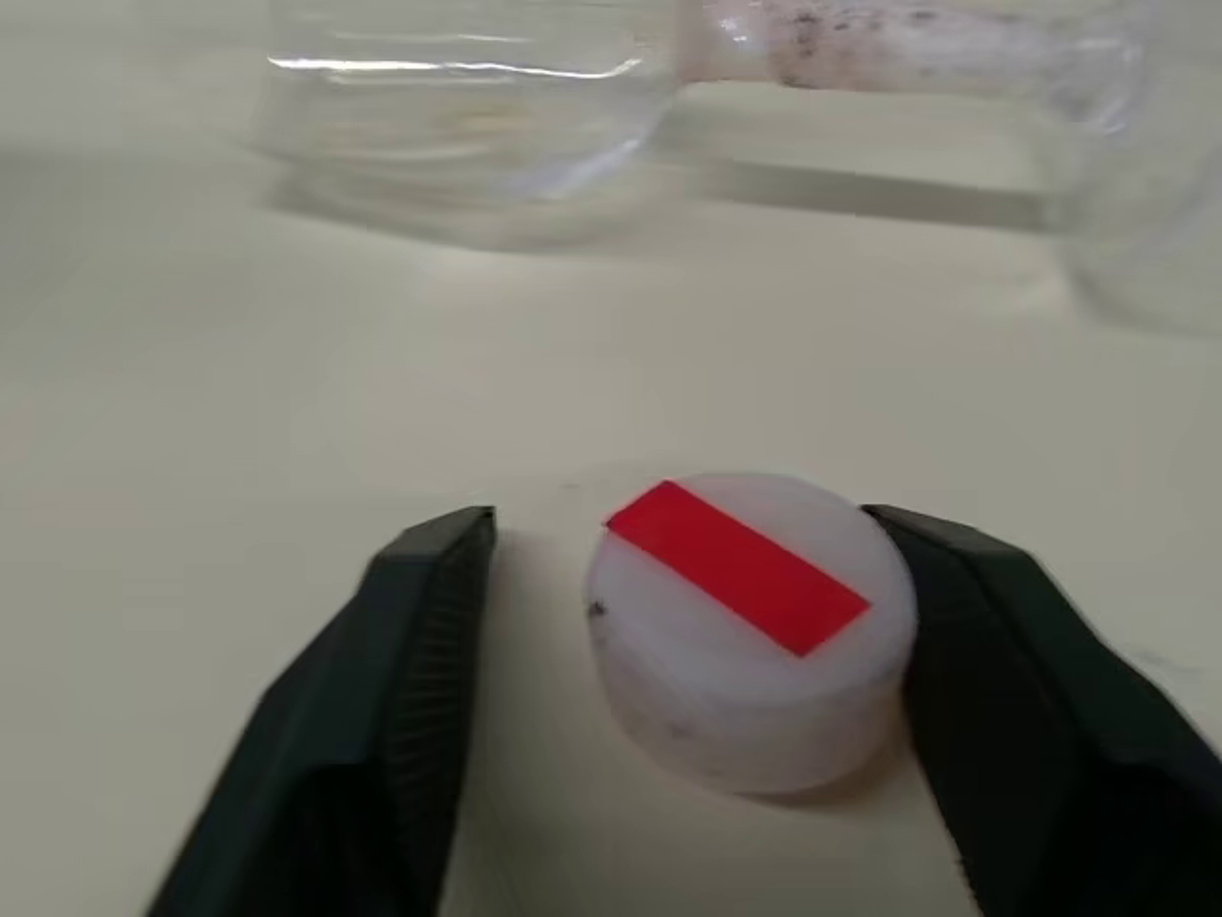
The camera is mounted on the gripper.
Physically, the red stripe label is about 1.1 inches in length.
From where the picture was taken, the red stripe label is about 3.2 inches away.
